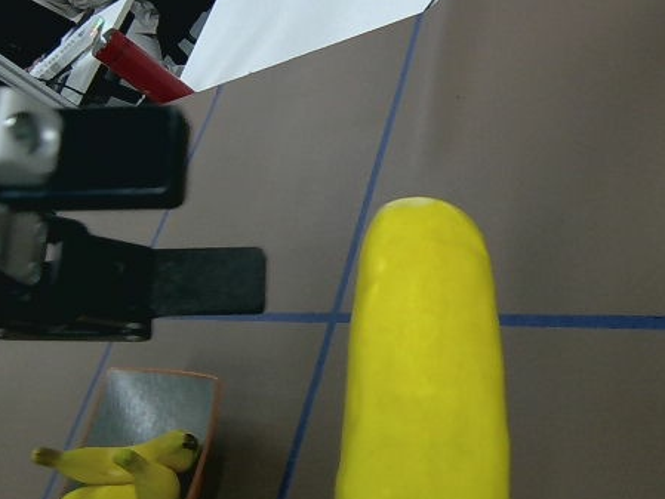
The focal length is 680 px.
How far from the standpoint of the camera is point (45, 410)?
0.98 m

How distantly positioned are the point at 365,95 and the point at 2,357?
77.6cm

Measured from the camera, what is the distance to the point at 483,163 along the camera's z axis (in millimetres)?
638

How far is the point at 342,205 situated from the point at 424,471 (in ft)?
2.06

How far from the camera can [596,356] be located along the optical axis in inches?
19.03

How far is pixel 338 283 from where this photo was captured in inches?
27.41

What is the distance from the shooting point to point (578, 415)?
473 millimetres

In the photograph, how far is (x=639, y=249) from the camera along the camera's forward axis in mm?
497

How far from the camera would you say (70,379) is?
38.28 inches

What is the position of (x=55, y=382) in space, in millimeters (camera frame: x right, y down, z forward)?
(-395, 190, 997)

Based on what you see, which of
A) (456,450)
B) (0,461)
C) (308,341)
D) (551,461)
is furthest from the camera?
(0,461)

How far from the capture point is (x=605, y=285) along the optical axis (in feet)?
1.65

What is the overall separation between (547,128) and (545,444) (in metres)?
0.28

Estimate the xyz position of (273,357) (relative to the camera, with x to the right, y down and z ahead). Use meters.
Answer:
(-0.061, 0.111, 0.711)

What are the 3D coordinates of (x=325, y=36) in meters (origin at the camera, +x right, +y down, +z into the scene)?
(-0.013, -0.370, 1.168)

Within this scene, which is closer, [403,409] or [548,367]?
[403,409]

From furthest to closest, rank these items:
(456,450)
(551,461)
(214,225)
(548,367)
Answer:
(214,225) > (548,367) > (551,461) > (456,450)

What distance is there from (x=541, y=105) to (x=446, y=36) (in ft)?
0.62

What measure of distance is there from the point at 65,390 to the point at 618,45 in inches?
32.26

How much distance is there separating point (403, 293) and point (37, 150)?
80mm

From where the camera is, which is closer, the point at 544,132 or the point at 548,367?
the point at 548,367

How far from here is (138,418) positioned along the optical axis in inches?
28.36

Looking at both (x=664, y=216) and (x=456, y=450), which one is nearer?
(x=456, y=450)
